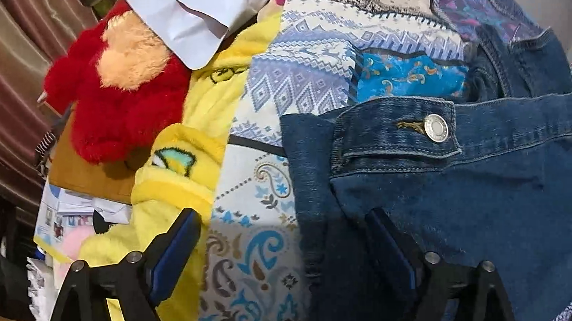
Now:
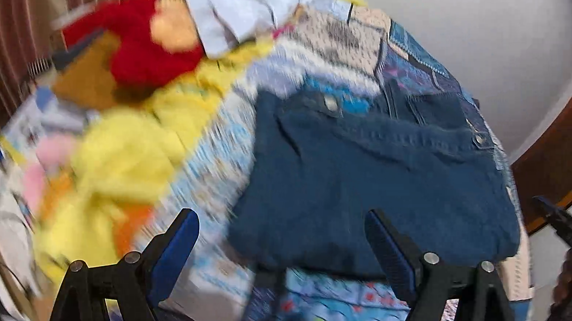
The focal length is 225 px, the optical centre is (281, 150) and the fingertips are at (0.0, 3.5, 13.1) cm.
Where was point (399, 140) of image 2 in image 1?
[529, 140]
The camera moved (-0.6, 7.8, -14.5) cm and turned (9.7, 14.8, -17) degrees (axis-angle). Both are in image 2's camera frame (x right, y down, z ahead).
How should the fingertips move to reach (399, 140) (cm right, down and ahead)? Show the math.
In image 1: (529, 140)
Lens distortion: too large to triangulate
Estimated depth ≈ 28.5 cm
Right of the camera ≈ 16.6 cm
Down from the camera ≈ -1.4 cm
From the fingertips = (right, down, depth) − fingertips = (16.6, -1.4, 28.5) − (0.0, 3.5, 13.1) = (16.6, -4.9, 15.4) cm
Between the fingers? no
